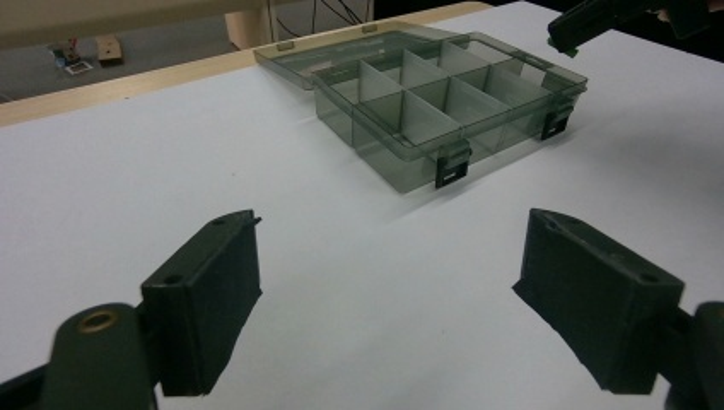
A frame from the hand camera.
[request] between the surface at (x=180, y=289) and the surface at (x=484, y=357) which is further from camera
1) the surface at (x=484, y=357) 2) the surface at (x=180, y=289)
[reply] 1) the surface at (x=484, y=357)
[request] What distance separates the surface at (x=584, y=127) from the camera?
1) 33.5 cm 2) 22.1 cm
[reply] 1) 33.5 cm
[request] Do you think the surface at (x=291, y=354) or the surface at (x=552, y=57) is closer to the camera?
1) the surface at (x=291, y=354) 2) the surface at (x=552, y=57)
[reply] 1) the surface at (x=291, y=354)
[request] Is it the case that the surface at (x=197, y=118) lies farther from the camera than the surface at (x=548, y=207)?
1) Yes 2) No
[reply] 1) Yes
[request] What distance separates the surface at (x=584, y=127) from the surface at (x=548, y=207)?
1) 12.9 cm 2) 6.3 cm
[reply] 1) 12.9 cm
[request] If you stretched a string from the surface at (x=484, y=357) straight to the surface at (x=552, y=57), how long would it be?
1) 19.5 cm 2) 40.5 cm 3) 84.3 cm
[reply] 2) 40.5 cm
